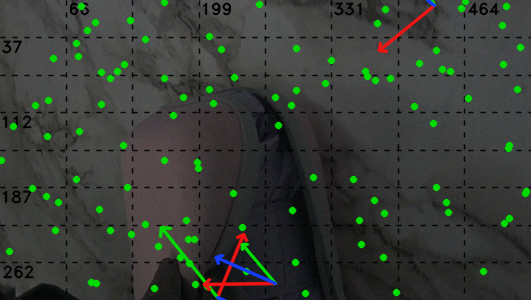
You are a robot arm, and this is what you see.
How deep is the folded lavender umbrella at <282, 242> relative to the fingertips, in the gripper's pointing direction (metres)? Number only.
0.009
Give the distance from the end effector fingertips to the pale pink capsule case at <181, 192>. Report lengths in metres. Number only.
0.030
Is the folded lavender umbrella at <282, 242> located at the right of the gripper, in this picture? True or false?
True
